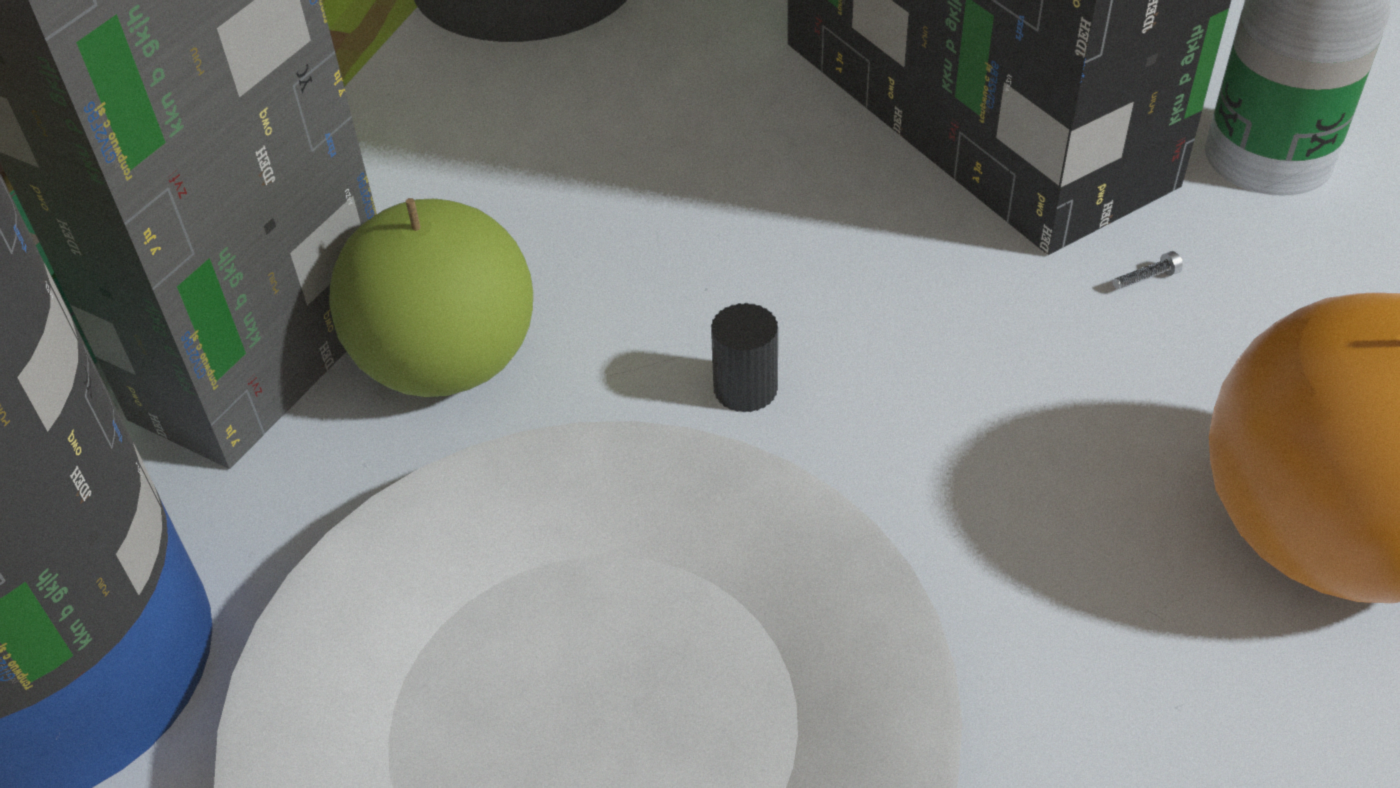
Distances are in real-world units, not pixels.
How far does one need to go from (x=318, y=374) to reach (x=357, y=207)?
54 millimetres

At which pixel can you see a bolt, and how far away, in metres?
(1165, 266), 0.471 metres

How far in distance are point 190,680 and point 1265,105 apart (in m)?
0.373

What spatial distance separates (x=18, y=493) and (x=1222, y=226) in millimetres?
376

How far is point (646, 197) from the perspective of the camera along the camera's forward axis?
1.677ft

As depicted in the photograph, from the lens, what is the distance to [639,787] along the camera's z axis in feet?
1.166

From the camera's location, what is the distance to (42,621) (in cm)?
32.3

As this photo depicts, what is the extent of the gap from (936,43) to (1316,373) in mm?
187

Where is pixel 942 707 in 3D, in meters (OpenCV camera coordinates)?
(0.059, 0.076, 0.354)

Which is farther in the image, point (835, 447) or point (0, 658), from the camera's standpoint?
point (835, 447)

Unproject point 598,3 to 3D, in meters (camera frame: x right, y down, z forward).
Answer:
(-0.040, -0.154, 0.578)

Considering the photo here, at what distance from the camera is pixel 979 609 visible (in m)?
0.391

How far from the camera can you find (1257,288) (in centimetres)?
47.0

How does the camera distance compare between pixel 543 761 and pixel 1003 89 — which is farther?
pixel 1003 89

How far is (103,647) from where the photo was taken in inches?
13.47

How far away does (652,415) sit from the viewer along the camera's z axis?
0.442 meters

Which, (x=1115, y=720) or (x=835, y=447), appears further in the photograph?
(x=835, y=447)

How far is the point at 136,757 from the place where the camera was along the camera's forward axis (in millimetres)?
370
